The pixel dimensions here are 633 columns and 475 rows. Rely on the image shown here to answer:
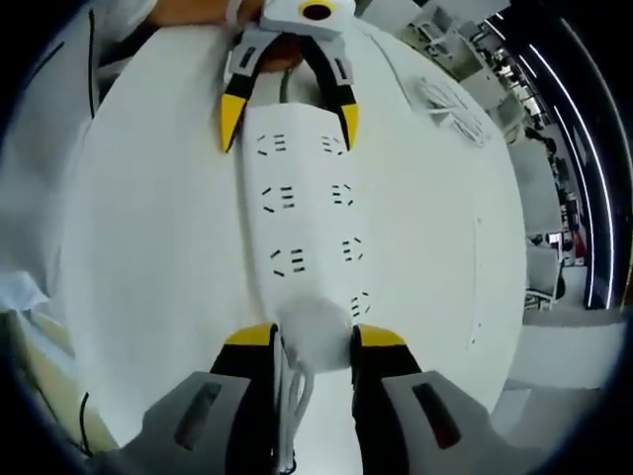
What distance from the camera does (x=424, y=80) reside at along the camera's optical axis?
271 millimetres

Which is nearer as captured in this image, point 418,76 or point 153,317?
point 153,317

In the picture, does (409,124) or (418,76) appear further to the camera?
(418,76)

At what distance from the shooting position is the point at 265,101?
0.600ft

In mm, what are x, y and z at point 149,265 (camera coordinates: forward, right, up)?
(131, -136, -24)

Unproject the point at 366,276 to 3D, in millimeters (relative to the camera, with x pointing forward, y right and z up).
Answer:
(203, 50, -40)

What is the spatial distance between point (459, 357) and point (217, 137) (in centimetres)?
48.8

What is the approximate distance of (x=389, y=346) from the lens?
0.271 ft

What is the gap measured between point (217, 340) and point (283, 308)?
6.7 cm

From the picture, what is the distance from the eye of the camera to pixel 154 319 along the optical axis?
12.6 centimetres

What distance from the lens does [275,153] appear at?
0.153 m

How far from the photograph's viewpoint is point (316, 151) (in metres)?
0.161

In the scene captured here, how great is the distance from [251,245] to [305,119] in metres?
0.117

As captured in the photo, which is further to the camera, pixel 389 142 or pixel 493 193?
pixel 493 193

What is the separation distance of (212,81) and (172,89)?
4.6 cm

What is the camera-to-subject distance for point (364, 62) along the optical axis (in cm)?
25.2

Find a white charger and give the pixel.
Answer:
(316, 327)

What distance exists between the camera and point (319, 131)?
165 mm
